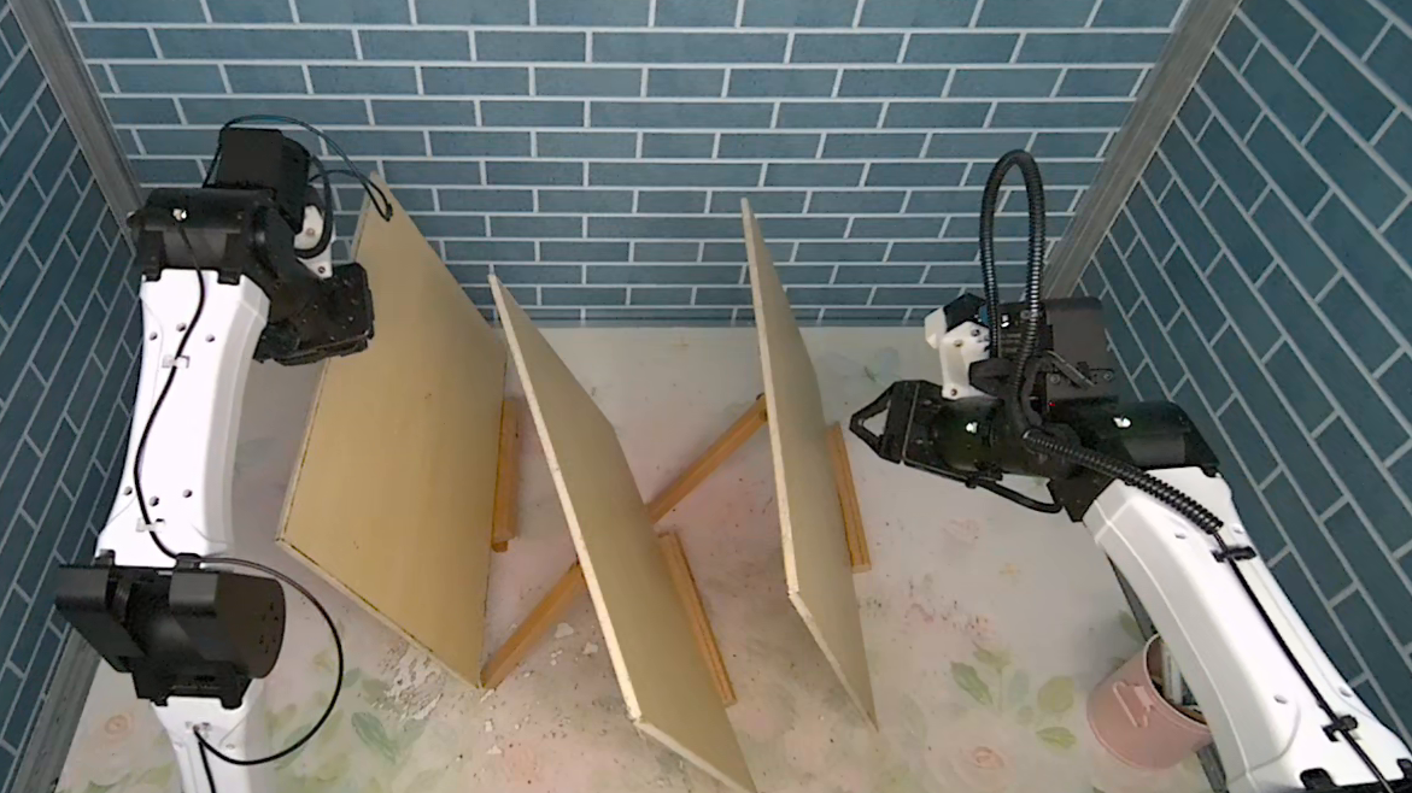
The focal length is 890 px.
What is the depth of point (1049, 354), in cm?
59.1
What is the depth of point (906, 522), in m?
1.034
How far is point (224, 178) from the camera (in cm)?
62.0
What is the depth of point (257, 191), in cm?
61.6
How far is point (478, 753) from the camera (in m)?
0.866
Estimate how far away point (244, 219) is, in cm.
54.6
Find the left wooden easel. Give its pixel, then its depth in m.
(505, 515), 0.967 m
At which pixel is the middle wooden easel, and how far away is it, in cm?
(510, 520), 96.3 cm
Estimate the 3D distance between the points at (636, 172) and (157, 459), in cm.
71.6
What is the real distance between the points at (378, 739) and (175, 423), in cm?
48.4
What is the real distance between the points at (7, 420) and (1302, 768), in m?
1.018
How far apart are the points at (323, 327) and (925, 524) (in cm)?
71.7
